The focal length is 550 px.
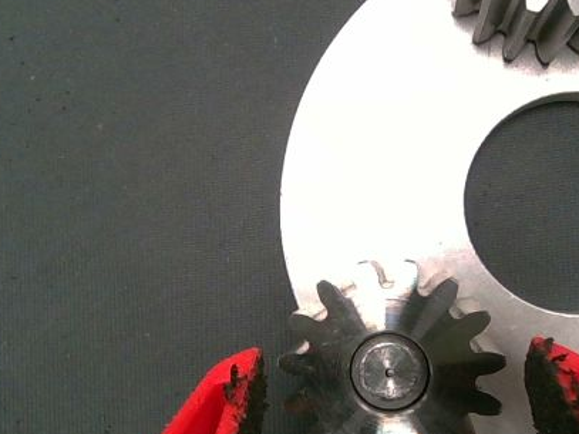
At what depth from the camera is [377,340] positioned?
0.309 ft

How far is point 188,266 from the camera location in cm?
14.5

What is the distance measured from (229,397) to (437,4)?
101 mm

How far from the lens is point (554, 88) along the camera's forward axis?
4.83 inches

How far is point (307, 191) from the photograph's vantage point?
0.132 metres

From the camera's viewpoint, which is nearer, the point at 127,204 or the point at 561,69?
the point at 561,69

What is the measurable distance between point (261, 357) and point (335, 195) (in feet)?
0.159

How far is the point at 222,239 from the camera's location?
14.3 cm

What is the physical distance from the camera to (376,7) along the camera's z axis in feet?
0.433

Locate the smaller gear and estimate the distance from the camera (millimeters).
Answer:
(330, 384), 96 millimeters

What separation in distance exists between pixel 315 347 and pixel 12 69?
0.120 m

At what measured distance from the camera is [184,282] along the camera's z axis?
14.5 cm

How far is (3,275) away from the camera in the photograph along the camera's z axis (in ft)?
0.510

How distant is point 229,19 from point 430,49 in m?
0.054

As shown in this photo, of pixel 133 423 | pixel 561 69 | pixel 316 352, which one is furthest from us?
pixel 133 423

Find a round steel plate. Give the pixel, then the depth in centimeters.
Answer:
[357, 158], 13.1 centimeters

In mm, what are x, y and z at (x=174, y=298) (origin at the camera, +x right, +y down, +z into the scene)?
(-29, 21, 145)

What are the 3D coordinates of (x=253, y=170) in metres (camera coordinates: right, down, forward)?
(-0.009, -0.012, 0.143)

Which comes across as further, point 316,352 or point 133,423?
point 133,423
